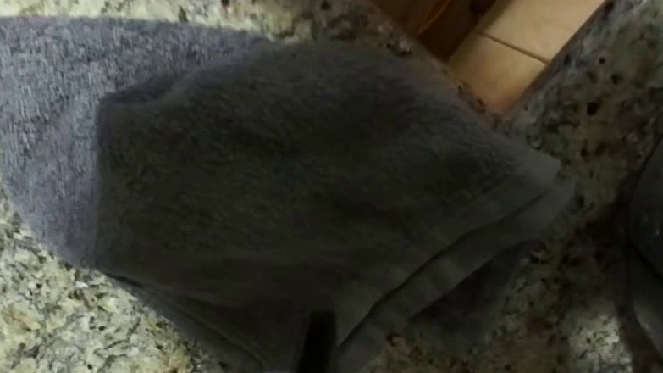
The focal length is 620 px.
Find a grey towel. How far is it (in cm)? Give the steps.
Location: (288, 175)
Opposite edges: (4, 179), (550, 225)
Size in the image = sqrt((550 - 4)^2 + (225 - 179)^2) = 548 px
True size: about 29.9 cm
Distance from the camera = focal length * true size / size in the image = 620 * 29.9 / 548 = 33.8 cm
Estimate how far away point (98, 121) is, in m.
0.302
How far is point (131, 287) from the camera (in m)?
0.399
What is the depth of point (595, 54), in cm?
35.6
